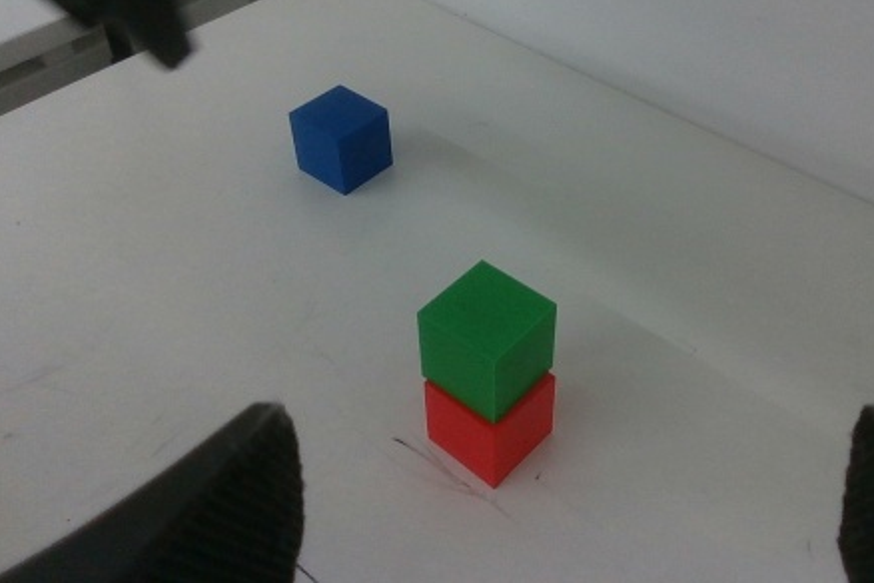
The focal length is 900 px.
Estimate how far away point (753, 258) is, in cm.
63.1
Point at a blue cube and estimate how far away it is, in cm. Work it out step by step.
Location: (342, 120)
Opposite edges: (298, 163), (386, 116)
Apparent size = sqrt((386 - 298)^2 + (163 - 116)^2) = 100 px
Actual size: about 7.6 cm
Depth = focal length * actual size / apparent size = 900 * 7.6 / 100 = 68.4 cm
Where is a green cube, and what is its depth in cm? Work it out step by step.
Location: (487, 322)
Opposite edges: (440, 291), (534, 384)
Apparent size = sqrt((534 - 440)^2 + (384 - 291)^2) = 132 px
Actual size: about 6.9 cm
Depth = focal length * actual size / apparent size = 900 * 6.9 / 132 = 47.0 cm
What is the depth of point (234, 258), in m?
0.62
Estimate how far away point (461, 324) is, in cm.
44.2
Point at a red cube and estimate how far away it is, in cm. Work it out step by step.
Location: (483, 444)
Opposite edges: (429, 436), (551, 428)
Apparent size = sqrt((551 - 429)^2 + (436 - 428)^2) = 122 px
Actual size: about 6.9 cm
Depth = focal length * actual size / apparent size = 900 * 6.9 / 122 = 50.9 cm
